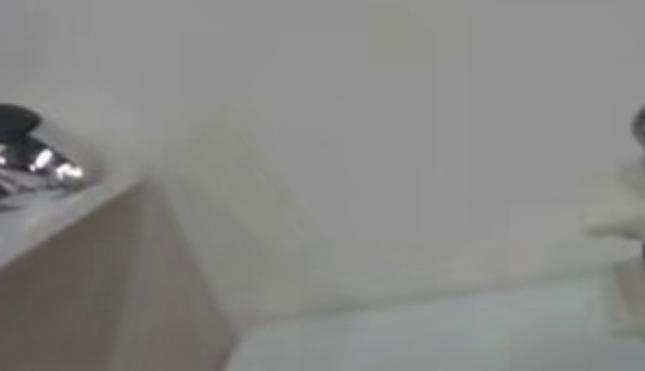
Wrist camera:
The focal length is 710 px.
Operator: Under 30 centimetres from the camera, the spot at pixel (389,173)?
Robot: no
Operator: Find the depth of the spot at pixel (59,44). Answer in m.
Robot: ~0.801 metres
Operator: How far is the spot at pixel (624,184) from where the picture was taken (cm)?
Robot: ~35.9 centimetres
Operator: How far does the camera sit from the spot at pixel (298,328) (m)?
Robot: ~0.776 metres
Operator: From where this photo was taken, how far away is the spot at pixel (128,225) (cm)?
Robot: ~83.5 centimetres
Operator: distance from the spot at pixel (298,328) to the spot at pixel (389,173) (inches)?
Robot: ~7.8 inches
